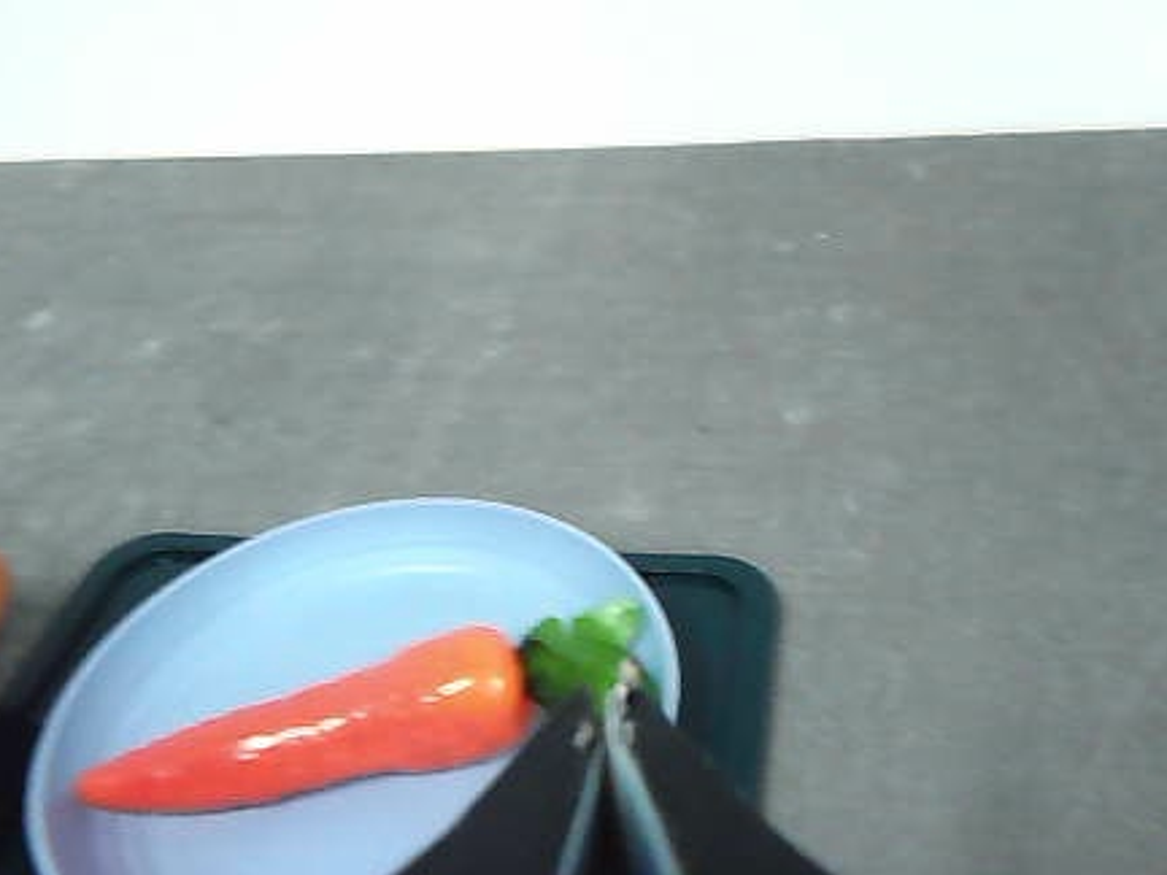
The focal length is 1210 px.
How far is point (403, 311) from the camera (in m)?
0.626
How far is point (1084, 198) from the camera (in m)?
0.645
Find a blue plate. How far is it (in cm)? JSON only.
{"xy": [317, 598], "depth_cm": 44.6}
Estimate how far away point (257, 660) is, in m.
0.428
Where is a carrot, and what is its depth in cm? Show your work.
Pixel: (436, 706)
Endpoints: (141, 812), (522, 674)
Span in the image = sqrt((522 - 141)^2 + (812 - 674)^2) = 405 px
True span ≈ 12.3 cm
Depth = focal length * true span / span in the image = 1210 * 12.3 / 405 = 36.7 cm
